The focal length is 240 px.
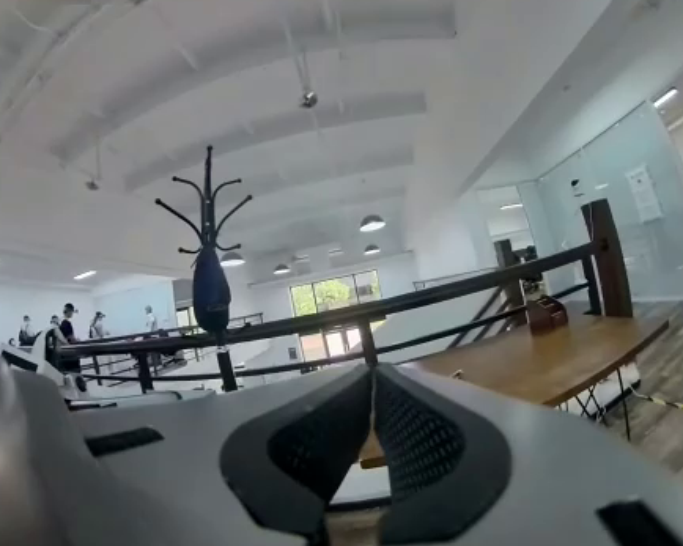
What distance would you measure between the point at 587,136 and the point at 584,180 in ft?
2.222

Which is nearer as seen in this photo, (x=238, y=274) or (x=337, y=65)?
(x=337, y=65)

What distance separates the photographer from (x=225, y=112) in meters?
2.779

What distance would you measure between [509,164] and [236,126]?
4.644 metres

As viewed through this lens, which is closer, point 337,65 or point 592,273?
point 592,273

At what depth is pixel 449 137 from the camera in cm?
271.9

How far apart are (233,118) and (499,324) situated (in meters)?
4.525

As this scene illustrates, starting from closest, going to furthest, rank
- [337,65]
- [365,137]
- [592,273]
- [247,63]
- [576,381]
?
1. [576,381]
2. [592,273]
3. [247,63]
4. [337,65]
5. [365,137]

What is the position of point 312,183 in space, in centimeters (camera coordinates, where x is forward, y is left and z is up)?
(489.6, 65.9, 190.8)

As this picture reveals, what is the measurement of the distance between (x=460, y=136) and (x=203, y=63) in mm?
3156

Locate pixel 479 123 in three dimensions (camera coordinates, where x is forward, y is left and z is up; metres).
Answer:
(1.951, -1.427, 1.590)

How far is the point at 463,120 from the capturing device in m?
2.225

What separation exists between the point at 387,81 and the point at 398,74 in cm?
17.9

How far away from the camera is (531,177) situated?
130.06 inches

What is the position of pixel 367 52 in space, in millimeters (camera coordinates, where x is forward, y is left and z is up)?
(2094, -208, 2563)

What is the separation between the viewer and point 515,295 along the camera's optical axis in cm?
234.9

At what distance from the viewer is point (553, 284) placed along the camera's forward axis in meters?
3.162

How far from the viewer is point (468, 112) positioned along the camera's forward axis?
2.078 metres

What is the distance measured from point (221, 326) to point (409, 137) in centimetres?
444.9

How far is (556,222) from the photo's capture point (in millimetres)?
3072

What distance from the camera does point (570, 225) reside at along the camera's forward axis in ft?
9.002

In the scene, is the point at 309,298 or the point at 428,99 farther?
the point at 309,298

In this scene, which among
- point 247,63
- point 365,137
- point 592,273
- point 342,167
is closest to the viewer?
point 592,273
